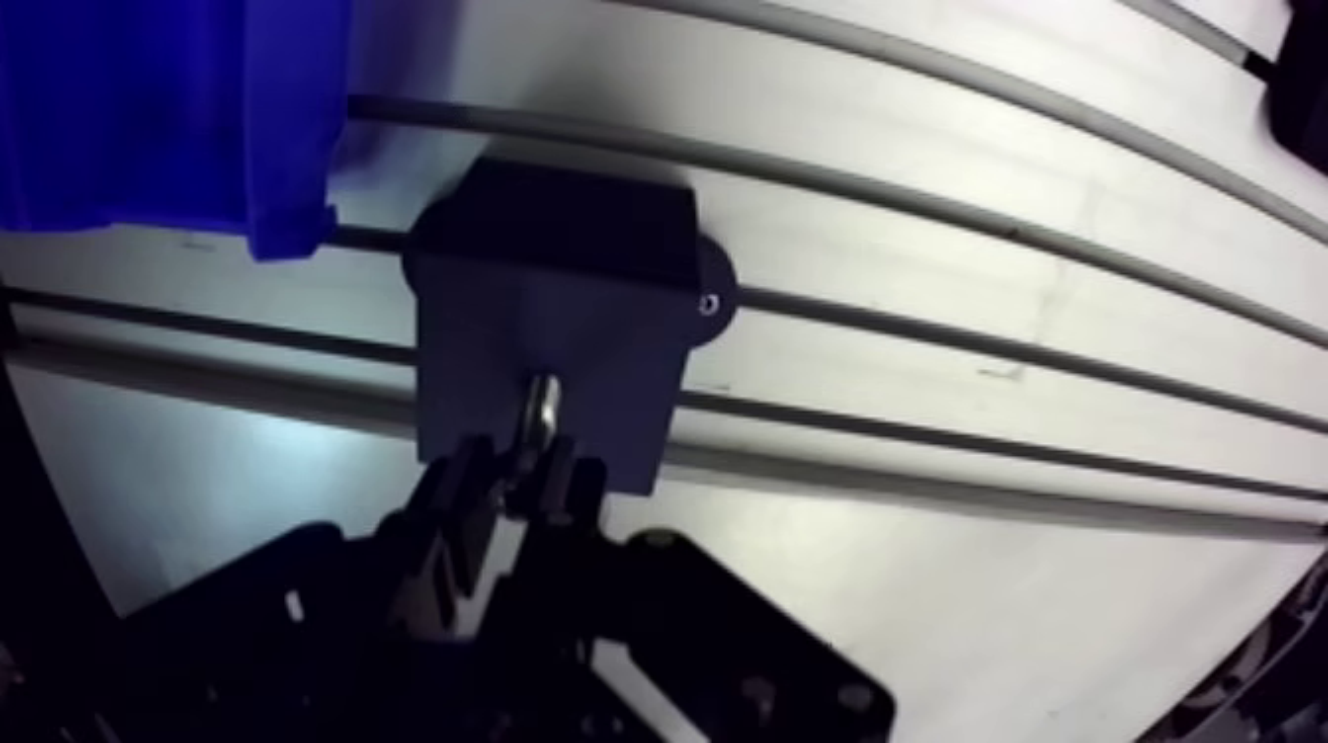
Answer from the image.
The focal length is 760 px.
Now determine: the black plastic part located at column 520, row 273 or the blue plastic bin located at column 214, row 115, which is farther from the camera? The blue plastic bin
